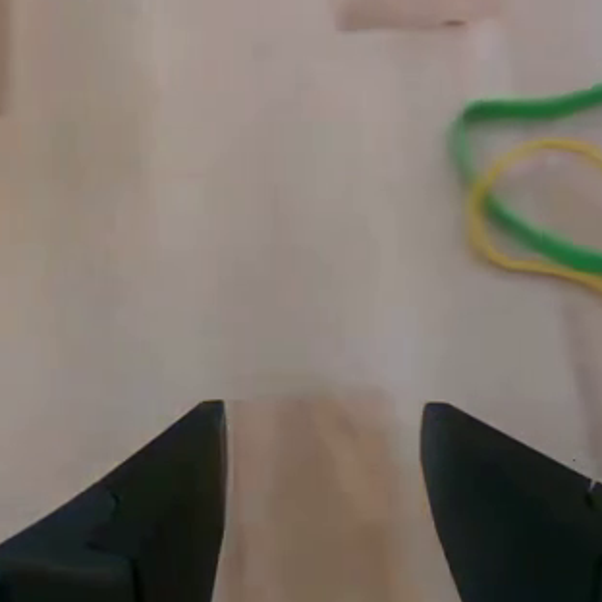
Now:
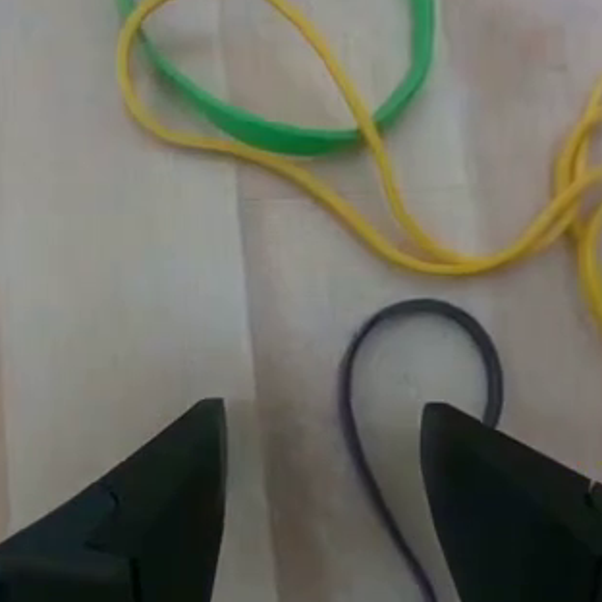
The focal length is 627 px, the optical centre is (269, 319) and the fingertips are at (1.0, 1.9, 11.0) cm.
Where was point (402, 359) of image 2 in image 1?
out of view
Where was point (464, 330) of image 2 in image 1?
out of view
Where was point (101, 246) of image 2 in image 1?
[461, 352]
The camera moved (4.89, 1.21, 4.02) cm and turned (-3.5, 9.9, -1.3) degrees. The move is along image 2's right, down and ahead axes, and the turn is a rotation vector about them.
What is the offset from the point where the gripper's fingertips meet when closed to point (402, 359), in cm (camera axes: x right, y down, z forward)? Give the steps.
In image 1: out of view, so can't triangulate
Depth ≈ 11.6 cm
Right of the camera = (x − centre x) × depth ÷ focal length = (402 − 269) × 11.6 ÷ 627 = 2.5 cm
Down from the camera = (y − centre y) × depth ÷ focal length = (359 − 319) × 11.6 ÷ 627 = 0.7 cm
From the fingertips = (right, down, depth) − fingertips = (2.5, 0.7, 11.6) − (1.0, 1.9, 11.0) = (1.5, -1.2, 0.6) cm
Would closing now pinch that exact spot? maybe
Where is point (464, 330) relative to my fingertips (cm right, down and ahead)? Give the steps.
In image 1: out of view, so can't triangulate
Depth ≈ 11.8 cm
Right of the camera = (x − centre x) × depth ÷ focal length = (464 − 269) × 11.8 ÷ 627 = 3.7 cm
Down from the camera = (y − centre y) × depth ÷ focal length = (330 − 319) × 11.8 ÷ 627 = 0.2 cm
From the fingertips = (right, down, depth) − fingertips = (3.7, 0.2, 11.8) − (1.0, 1.9, 11.0) = (2.7, -1.7, 0.8) cm
Would closing now pinch that exact spot? maybe
